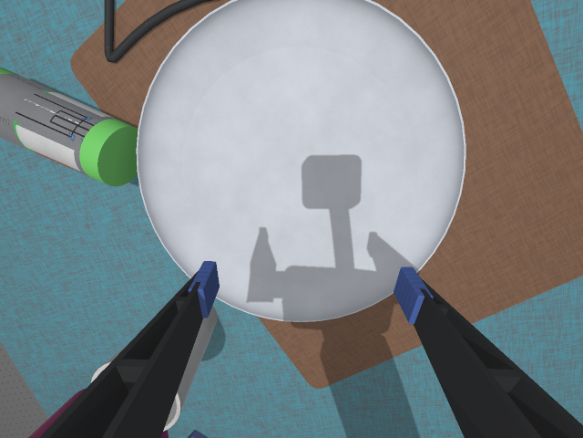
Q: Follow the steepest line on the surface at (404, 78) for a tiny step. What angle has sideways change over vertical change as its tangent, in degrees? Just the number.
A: 64
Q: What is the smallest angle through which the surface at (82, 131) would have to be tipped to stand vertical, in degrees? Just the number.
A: 62
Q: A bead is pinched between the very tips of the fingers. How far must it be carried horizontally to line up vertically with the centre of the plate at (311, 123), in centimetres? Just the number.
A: 4.2
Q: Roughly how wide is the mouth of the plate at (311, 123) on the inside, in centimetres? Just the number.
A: 27.5
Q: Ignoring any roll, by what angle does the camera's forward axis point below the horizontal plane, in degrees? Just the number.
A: 75
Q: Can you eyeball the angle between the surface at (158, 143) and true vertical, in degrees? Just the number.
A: 56
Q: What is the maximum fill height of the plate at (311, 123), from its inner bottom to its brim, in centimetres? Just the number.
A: 2.2
